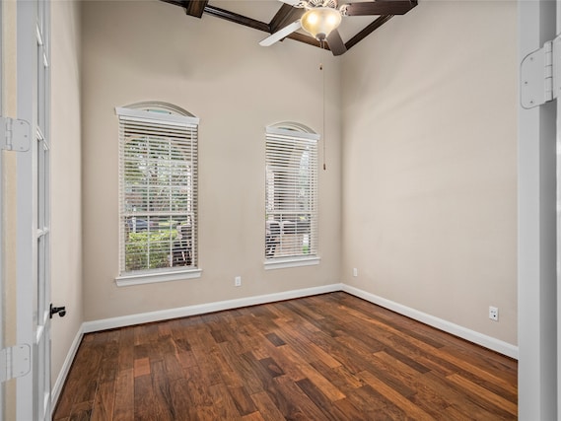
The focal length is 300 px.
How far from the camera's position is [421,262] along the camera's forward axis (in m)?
3.29

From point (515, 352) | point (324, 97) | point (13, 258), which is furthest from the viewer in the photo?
point (324, 97)

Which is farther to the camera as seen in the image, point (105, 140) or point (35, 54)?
point (105, 140)

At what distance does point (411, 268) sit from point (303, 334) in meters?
1.44

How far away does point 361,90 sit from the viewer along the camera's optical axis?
13.6 ft

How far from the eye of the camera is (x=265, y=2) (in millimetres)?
3519

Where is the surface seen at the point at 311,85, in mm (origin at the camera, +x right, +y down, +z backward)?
(443, -1808, -4351)

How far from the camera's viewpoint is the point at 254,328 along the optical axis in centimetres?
317

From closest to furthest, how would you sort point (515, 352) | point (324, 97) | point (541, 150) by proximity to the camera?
point (541, 150) < point (515, 352) < point (324, 97)

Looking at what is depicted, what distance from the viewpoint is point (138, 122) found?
10.9 feet

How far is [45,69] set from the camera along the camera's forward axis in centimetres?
149

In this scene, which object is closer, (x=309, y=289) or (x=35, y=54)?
(x=35, y=54)

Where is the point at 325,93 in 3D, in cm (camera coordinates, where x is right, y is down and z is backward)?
(67, -174, -447)

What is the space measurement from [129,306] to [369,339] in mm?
2507

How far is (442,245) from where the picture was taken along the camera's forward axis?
3.07 meters

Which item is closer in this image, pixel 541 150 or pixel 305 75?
pixel 541 150

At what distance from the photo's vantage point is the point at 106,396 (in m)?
2.06

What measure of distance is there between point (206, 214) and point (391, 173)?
2.31 m

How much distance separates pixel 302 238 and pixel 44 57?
343cm

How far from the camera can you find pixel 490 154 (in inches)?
105

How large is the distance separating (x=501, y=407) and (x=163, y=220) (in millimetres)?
3333

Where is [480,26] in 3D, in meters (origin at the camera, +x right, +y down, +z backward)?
(1.82, -1.68, -2.72)

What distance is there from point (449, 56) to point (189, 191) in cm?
311
